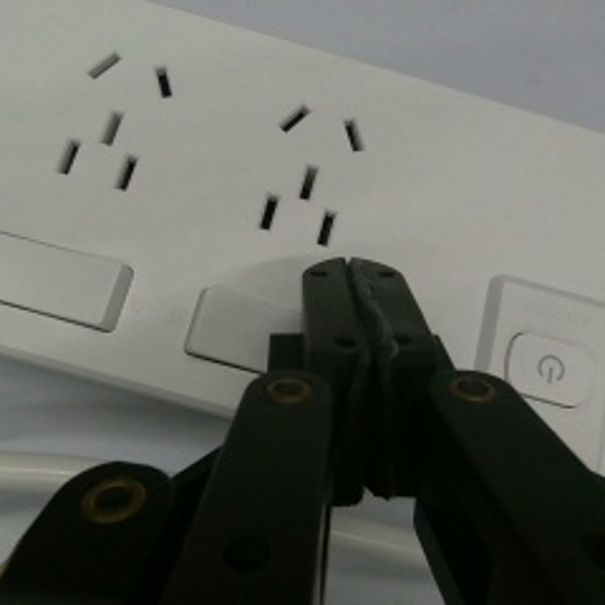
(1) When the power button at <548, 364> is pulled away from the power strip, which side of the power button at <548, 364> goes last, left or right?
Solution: left
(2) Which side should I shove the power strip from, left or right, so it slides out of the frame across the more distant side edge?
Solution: left
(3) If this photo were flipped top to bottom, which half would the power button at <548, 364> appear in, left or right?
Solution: right
